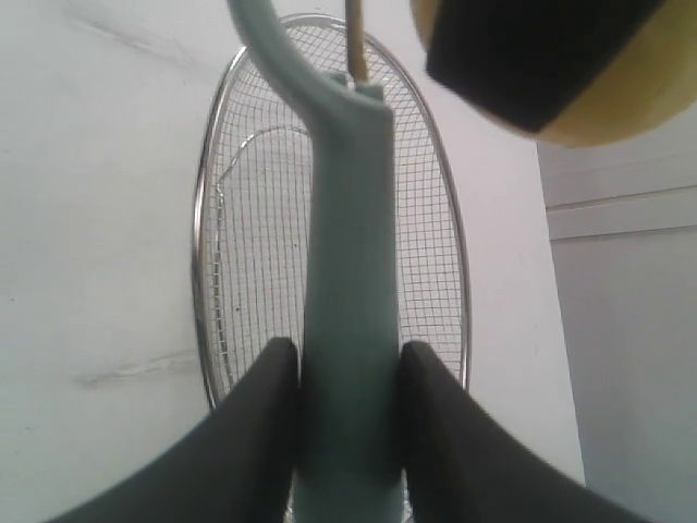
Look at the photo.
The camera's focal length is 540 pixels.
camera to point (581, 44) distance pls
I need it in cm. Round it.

8

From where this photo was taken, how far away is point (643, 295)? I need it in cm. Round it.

96

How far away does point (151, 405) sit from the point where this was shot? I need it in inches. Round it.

11

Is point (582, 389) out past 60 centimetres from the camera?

yes

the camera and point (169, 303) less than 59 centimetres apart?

yes

